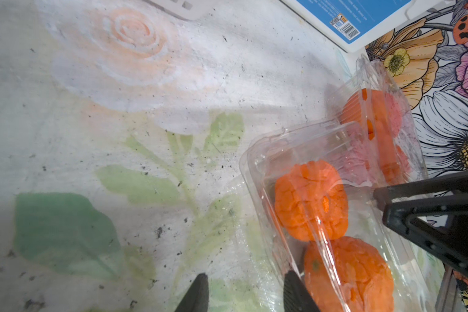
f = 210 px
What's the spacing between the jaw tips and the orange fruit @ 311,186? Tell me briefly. Straight-line range from the fingertips to the orange fruit @ 311,186: 8.7 centimeters.
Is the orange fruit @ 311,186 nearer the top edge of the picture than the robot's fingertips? Yes.
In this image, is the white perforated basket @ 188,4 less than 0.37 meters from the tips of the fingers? yes
